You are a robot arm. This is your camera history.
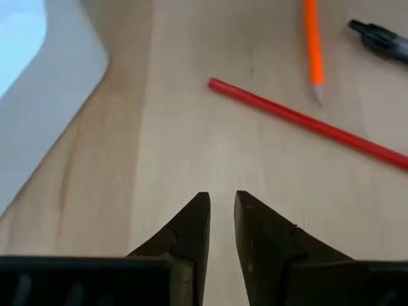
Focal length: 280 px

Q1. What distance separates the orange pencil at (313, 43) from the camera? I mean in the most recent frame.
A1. 18.4 centimeters.

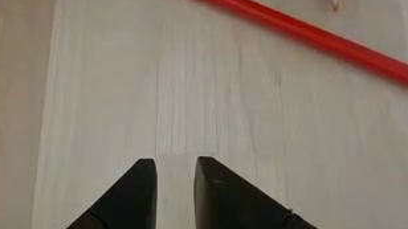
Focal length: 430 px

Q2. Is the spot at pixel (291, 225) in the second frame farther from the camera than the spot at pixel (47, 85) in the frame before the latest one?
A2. No.

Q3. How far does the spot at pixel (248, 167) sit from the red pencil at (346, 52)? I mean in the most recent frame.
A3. 5.7 centimeters.

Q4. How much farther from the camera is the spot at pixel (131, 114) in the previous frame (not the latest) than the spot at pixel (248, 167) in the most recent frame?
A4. 2.9 centimeters.

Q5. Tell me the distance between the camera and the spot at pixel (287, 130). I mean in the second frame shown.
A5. 16.5 centimeters.

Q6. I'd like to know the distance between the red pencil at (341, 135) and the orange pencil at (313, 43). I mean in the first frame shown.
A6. 6.7 centimeters.

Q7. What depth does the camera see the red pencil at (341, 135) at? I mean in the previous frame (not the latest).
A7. 16.3 centimeters.

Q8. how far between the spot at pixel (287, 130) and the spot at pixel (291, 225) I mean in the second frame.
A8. 9.5 centimeters.

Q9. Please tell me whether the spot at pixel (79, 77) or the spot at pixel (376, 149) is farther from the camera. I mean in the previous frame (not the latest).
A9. The spot at pixel (79, 77).

